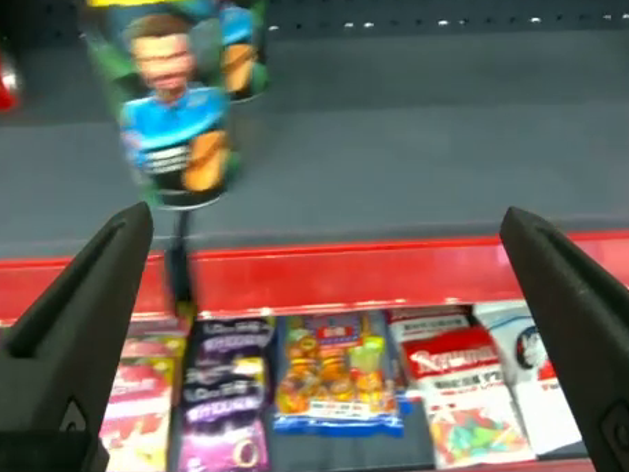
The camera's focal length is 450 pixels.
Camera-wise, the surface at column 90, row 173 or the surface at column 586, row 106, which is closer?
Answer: surface at column 90, row 173
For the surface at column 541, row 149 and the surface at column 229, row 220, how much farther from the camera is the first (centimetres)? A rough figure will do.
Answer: 6
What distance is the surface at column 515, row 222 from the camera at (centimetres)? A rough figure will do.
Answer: 12
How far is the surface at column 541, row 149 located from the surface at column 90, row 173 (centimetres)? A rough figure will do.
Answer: 31
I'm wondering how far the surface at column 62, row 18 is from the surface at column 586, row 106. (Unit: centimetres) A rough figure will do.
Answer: 49
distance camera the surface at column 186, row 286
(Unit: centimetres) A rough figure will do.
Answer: 26
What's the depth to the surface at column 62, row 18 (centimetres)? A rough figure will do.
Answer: 45
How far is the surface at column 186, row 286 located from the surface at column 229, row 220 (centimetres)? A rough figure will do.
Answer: 5
